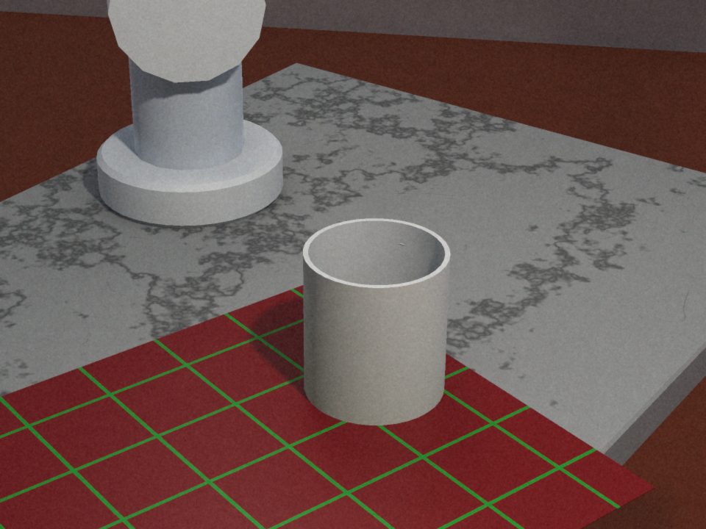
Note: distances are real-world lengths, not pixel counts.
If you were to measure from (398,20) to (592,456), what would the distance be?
11.037ft

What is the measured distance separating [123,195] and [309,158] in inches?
6.95

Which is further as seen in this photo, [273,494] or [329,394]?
[329,394]

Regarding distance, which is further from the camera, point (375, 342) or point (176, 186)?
point (176, 186)

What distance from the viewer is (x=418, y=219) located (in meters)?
1.082

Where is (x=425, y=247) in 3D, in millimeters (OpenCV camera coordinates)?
(43, -10, 868)

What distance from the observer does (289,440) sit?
832 mm

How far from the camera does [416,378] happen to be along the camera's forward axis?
33.05 inches

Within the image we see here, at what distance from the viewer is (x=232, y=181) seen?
105.8 cm

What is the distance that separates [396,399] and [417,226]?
0.105m

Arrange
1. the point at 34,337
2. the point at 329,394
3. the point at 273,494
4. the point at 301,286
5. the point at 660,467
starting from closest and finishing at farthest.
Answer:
the point at 273,494, the point at 329,394, the point at 34,337, the point at 301,286, the point at 660,467

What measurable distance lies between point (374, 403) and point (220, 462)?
3.74 inches

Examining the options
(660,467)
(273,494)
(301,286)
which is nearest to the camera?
(273,494)

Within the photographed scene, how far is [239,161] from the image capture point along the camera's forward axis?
108.6 cm

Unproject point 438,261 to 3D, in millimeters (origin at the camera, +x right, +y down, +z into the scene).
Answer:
(51, -2, 858)

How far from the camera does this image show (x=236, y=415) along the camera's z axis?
85.4 centimetres

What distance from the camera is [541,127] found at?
3.536 m

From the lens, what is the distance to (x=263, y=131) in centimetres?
113.6

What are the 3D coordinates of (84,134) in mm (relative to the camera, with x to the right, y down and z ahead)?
(-640, -310, 3473)

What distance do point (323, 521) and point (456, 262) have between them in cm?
30.2

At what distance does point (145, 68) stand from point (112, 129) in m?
2.536

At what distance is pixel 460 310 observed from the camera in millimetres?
965
